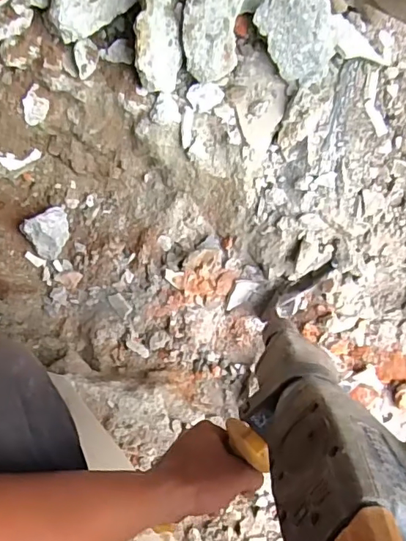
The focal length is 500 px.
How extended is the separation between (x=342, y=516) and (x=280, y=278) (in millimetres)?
510

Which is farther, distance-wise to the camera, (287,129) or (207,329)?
(207,329)

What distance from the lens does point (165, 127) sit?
664 mm

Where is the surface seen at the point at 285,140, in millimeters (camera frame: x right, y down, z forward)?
(108, -170, 691)

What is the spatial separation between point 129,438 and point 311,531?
0.368 m

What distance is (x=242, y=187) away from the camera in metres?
0.703

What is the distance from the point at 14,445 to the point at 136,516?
104mm

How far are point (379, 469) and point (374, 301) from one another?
483 millimetres

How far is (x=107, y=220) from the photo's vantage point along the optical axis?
0.780 meters

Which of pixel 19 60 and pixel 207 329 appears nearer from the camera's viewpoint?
pixel 19 60

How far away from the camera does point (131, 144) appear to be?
2.326ft

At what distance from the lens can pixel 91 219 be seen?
30.85 inches

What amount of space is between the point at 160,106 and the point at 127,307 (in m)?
0.275

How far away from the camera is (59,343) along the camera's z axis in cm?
70.8

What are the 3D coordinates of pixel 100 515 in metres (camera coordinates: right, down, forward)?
(-0.069, 0.166, 0.324)

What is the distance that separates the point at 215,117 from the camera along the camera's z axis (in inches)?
26.27

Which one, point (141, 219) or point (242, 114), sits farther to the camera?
point (141, 219)

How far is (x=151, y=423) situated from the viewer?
60.1cm

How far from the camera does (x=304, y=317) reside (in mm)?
725

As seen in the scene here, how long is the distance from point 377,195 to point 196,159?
0.243 meters

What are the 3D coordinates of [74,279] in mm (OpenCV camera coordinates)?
(-197, 14, 759)
